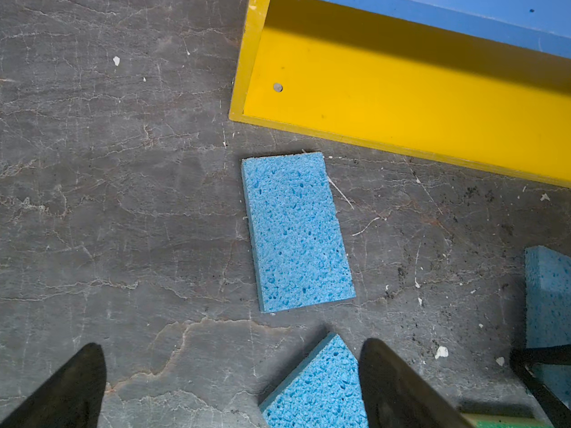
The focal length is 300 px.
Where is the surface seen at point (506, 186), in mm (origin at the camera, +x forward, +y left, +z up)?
(349, -219, 28)

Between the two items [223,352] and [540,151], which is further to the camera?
[540,151]

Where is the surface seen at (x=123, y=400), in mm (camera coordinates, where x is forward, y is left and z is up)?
(204, 114, -122)

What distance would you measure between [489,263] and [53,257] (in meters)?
0.38

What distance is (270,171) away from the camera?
26.5cm

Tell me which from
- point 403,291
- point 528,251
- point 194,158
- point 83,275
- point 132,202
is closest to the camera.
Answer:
point 83,275

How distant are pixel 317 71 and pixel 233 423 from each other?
29.7 cm

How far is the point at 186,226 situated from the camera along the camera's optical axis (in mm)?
246

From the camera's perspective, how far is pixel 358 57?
0.33 metres

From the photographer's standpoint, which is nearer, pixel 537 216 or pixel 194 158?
pixel 194 158

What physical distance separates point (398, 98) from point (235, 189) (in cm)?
19.2

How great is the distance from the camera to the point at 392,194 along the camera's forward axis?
12.13 inches

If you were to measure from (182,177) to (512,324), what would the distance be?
0.31m

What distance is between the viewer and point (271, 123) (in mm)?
285

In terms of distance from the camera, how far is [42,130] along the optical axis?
229 millimetres

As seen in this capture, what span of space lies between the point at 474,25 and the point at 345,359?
0.22 metres

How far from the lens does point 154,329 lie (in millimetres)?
220

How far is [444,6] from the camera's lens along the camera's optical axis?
17.6 cm

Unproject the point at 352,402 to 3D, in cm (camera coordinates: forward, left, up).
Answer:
(23.4, -4.4, -12.3)

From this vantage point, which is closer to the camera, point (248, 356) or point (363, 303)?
point (248, 356)

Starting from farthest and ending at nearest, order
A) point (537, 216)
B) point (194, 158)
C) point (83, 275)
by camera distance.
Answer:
point (537, 216)
point (194, 158)
point (83, 275)

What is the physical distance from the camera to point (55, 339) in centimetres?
19.9

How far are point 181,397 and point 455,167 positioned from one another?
319 millimetres
